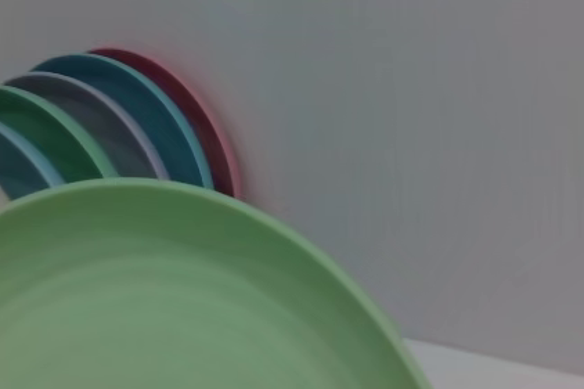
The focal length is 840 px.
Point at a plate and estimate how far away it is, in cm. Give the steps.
Position in the image: (128, 86)
Endpoints: (68, 55), (208, 166)
Span in the image = sqrt((208 - 68)**2 + (166 - 55)**2) = 179 px
Physical span ~ 12.0 cm
Distance = focal length * physical span / span in the image = 840 * 12.0 / 179 = 56.3 cm
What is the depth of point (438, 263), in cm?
52.0
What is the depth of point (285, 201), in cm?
56.0
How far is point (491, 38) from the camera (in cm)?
45.1
